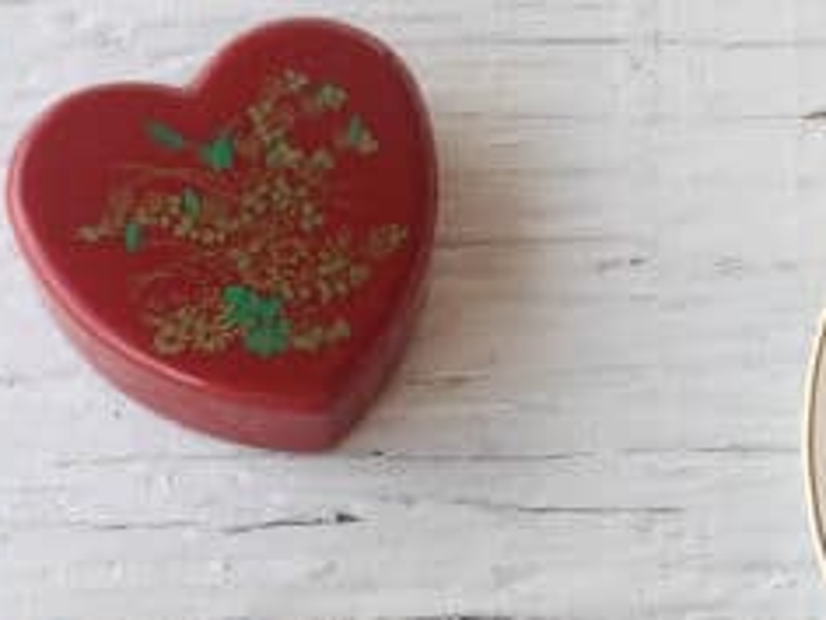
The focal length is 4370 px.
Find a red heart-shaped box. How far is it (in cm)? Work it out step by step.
Position in the image: (239, 232)
Endpoints: (50, 299), (435, 159)
Size in pixels = √((435 − 50)² + (299 − 159)²) = 410 px
True size ≈ 6.3 cm
Distance = focal length × true size / size in pixels = 4370 × 6.3 / 410 = 67.1 cm
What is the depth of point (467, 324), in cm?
69.8
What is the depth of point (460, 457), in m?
0.692
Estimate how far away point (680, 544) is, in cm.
69.2
